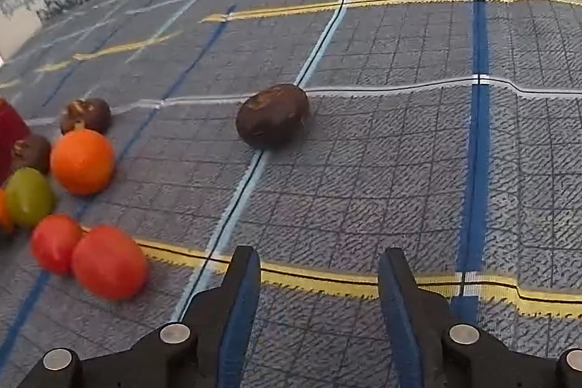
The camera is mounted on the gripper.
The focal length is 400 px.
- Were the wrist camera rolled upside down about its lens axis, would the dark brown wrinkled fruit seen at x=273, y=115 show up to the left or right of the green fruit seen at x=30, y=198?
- Left
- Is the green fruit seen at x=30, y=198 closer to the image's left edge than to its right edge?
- Yes
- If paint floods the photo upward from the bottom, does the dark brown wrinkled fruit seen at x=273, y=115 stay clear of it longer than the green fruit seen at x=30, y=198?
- Yes
